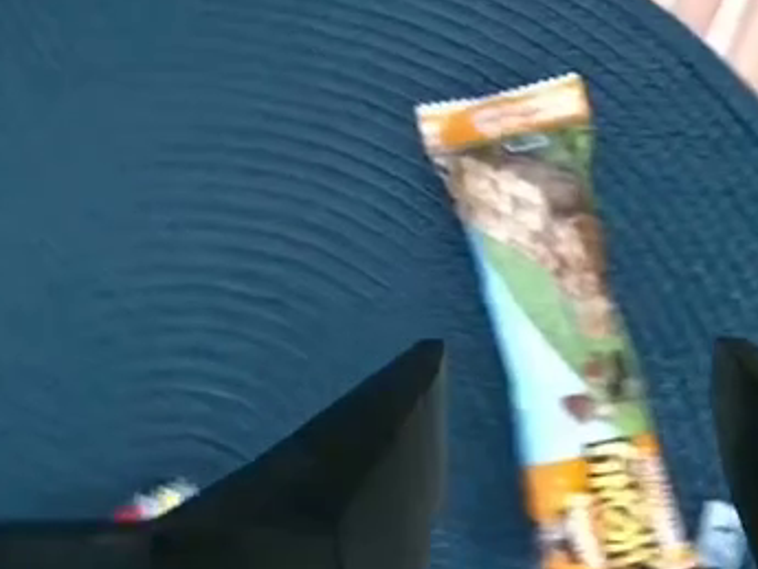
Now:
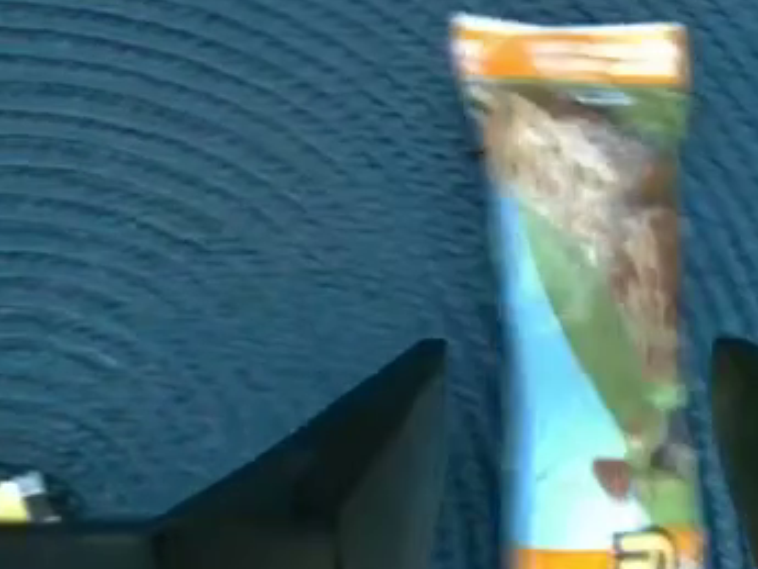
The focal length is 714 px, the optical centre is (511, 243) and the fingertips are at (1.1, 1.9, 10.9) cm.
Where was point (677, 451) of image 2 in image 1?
[627, 382]
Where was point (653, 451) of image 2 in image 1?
[609, 385]
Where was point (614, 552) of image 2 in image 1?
[587, 458]
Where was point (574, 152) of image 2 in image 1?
[511, 189]
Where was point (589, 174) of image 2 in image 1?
[523, 202]
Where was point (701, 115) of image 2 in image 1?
[616, 138]
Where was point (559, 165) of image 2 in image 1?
[501, 200]
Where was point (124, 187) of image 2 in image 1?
[210, 267]
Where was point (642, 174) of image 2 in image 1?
[563, 193]
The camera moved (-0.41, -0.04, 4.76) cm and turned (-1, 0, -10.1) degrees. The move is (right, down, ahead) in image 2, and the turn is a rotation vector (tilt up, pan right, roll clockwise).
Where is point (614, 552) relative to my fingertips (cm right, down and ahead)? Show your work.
Same point in image 1: (587, 458)
Lens distortion: small
Corrected for the turn = (587, 458) rotated by (1, 0, 10.1) degrees = (549, 454)
Shift in y = 454 − 552 = -98 px
Pixels from centre = 454 − 243 = 211 px
Depth = (focal length × move down − pixels from centre × move ahead) / shift = (714 × (-0.04) − 211 × 4.76) / (-98) = (-28.56 − 1004.36) / (-98) = -1032.92 / (-98) = 10.5 cm
Right of the camera = (x − centre x) × depth / focal length = (614 − 511) × 10.5 / 714 = 1.5 cm
Down from the camera = (y − centre y) × depth / focal length = (552 − 243) × 10.5 / 714 = 4.5 cm
Offset = (right, down, depth) − fingertips = (1.5, 4.5, 10.5) − (1.1, 1.9, 10.9) = (0.4, 2.6, -0.4) cm
Between the fingers? no
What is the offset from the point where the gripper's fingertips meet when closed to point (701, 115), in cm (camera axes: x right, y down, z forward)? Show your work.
Same point in image 1: (616, 138)
Lens distortion: small
Corrected for the turn = (616, 138) rotated by (1, 0, 10.1) degrees = (634, 145)
Shift in x = 634 − 701 = -67 px
Pixels from centre = 634 − 511 = 123 px
Depth = (focal length × move right − pixels from centre × move ahead) / shift = (714 × (-0.41) − 123 × 4.76) / (-67) = (-292.74 − 585.48) / (-67) = -878.22 / (-67) = 13.1 cm
Right of the camera = (x − centre x) × depth / focal length = (701 − 511) × 13.1 / 714 = 3.5 cm
Down from the camera = (y − centre y) × depth / focal length = (115 − 243) × 13.1 / 714 = -2.3 cm
Offset = (right, down, depth) − fingertips = (3.5, -2.3, 13.1) − (1.1, 1.9, 10.9) = (2.4, -4.2, 2.2) cm
Between the fingers? no
